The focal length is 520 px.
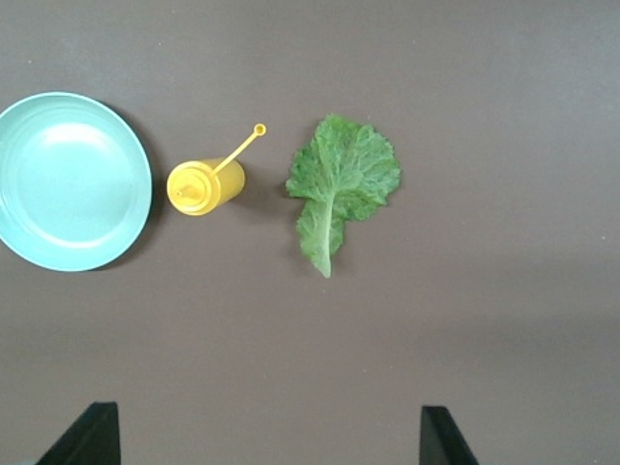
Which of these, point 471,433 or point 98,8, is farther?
point 471,433

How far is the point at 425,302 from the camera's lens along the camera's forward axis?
0.60 metres

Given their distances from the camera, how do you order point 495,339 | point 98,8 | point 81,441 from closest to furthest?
point 81,441 → point 98,8 → point 495,339

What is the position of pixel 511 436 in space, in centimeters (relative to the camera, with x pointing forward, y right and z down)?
(62.7, 24.7, 25.0)

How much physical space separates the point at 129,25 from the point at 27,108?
144 mm

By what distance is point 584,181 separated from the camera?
572 mm

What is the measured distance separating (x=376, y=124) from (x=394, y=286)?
18.6cm

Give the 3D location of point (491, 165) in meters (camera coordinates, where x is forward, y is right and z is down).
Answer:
(0.572, 0.203, -0.075)

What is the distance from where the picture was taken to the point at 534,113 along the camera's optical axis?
0.56m

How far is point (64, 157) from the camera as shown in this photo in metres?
0.58

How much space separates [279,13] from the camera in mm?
551

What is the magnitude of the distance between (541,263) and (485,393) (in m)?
0.17

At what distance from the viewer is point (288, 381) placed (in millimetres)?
623

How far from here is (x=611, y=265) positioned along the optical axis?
587 mm

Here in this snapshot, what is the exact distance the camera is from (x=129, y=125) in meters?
0.58

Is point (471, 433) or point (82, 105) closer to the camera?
point (82, 105)

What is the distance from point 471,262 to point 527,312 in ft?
0.30

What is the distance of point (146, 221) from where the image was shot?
58.8 cm

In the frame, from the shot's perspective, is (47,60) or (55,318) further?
(55,318)

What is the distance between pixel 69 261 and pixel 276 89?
30.7cm

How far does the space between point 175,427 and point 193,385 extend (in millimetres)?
61

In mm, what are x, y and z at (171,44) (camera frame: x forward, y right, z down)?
(560, -151, -206)

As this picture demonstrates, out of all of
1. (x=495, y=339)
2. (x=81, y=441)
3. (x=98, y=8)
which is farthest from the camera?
(x=495, y=339)
